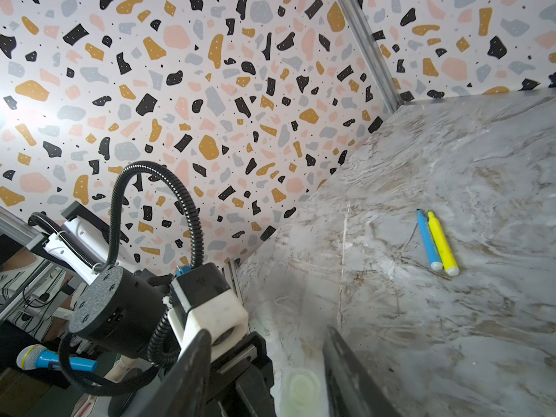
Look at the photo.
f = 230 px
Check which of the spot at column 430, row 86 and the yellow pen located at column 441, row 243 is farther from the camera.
Between the spot at column 430, row 86 and the yellow pen located at column 441, row 243, the more distant from the lens is the spot at column 430, row 86.
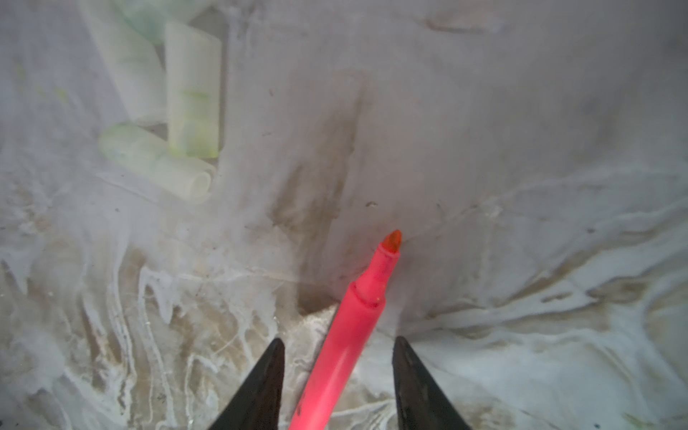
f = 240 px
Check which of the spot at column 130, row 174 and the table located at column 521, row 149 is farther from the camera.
Between the spot at column 130, row 174 and the table located at column 521, row 149, the more distant from the lens is the spot at column 130, row 174.
